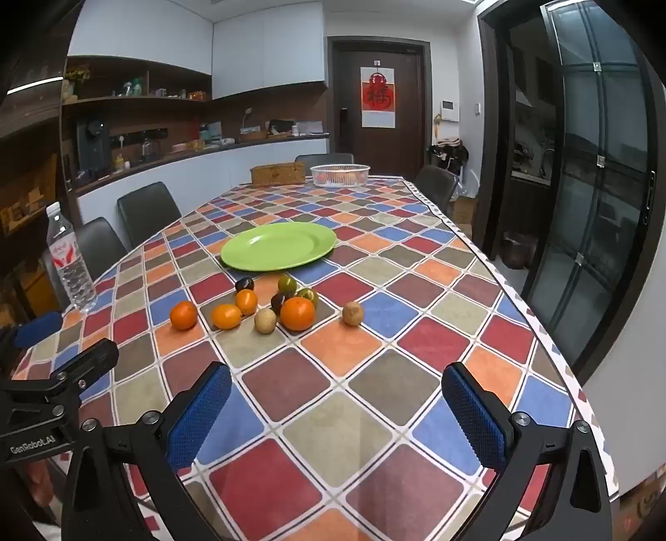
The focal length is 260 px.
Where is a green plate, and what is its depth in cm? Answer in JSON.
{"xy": [274, 246], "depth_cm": 48.7}
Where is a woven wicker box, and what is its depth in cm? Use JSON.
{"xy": [278, 173], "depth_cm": 108.4}
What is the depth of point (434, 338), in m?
0.276
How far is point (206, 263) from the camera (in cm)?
45.2
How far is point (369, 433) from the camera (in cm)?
18.5
